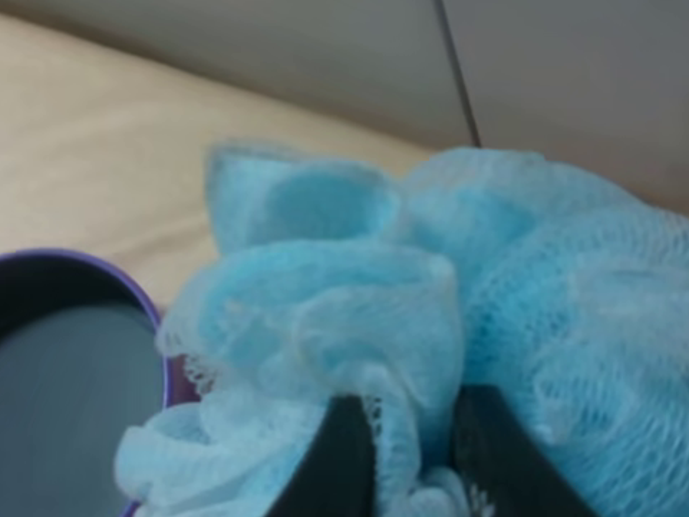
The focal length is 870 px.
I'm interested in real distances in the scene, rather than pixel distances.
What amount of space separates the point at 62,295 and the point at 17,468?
7.3 cm

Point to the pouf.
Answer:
(543, 303)

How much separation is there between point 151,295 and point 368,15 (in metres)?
0.149

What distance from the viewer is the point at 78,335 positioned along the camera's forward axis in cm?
37.9

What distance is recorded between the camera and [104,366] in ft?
1.209

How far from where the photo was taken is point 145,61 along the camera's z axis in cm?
45.2

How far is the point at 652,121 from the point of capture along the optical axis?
313 millimetres

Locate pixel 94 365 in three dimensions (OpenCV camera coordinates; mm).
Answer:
(-103, 44, 370)

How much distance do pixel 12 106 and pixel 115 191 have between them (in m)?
0.089

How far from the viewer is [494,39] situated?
0.319m

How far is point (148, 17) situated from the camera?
0.451 metres

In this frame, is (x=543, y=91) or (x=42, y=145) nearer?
(x=543, y=91)

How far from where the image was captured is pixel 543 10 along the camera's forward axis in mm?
291

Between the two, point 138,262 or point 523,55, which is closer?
point 523,55

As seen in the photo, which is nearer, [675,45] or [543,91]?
[675,45]

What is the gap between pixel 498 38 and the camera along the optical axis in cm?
31.7

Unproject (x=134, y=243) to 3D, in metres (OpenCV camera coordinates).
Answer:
(-0.093, -0.007, 0.395)

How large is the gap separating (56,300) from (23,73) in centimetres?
14.4
